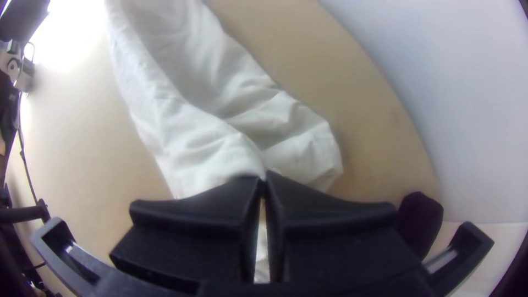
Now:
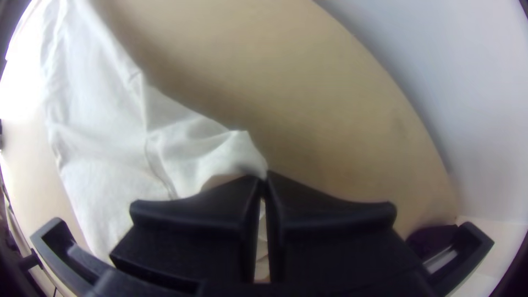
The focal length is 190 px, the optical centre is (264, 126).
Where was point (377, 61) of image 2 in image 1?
[385, 79]
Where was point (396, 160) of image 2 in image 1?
[394, 138]
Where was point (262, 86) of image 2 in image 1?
[327, 80]
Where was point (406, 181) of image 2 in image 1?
[400, 154]
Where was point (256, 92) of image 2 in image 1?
[323, 82]
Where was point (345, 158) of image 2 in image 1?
[365, 127]
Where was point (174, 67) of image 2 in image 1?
[278, 57]
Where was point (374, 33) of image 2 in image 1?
[384, 62]
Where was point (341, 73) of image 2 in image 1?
[365, 82]
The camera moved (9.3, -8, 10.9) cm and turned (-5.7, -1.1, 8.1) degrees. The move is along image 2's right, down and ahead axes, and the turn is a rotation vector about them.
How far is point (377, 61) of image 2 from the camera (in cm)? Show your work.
Same point in image 1: (385, 79)
Lens distortion: too large to triangulate
Estimated depth ≈ 18.7 cm
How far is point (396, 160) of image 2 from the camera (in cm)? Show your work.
Same point in image 1: (394, 138)
Lens distortion: too large to triangulate
Estimated depth ≈ 17.7 cm
